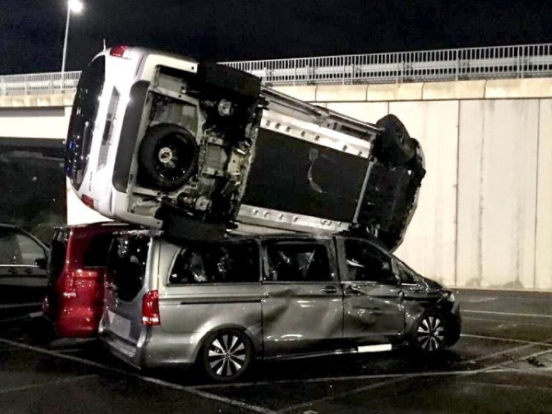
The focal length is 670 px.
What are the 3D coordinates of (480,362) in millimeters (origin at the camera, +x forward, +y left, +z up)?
(7520, -2277, -1732)

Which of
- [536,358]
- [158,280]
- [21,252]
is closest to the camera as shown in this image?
[158,280]

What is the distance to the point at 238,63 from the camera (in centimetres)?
1914

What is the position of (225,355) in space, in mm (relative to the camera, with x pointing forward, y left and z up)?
(6536, 490, -1444)

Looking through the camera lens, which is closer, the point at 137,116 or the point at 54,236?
the point at 137,116

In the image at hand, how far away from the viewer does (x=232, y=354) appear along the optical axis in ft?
21.6

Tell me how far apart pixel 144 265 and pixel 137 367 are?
96cm

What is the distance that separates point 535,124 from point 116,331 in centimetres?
1062

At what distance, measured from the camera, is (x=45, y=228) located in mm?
26271

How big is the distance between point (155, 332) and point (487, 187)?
33.3 ft

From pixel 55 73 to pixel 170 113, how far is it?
744 inches

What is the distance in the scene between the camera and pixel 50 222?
35.0 metres

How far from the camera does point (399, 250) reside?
15381mm

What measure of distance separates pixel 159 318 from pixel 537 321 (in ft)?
21.7

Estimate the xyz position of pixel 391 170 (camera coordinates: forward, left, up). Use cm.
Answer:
(837, -143, 45)

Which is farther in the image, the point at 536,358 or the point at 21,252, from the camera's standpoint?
the point at 21,252

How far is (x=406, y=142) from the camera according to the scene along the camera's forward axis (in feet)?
27.3

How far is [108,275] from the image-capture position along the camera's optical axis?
7.32m

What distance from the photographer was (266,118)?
23.7 feet

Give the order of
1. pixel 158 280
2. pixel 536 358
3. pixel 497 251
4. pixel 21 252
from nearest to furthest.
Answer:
pixel 158 280 → pixel 536 358 → pixel 21 252 → pixel 497 251

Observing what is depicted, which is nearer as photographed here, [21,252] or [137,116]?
[137,116]

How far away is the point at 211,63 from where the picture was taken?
6523 millimetres

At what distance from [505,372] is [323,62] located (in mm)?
11738
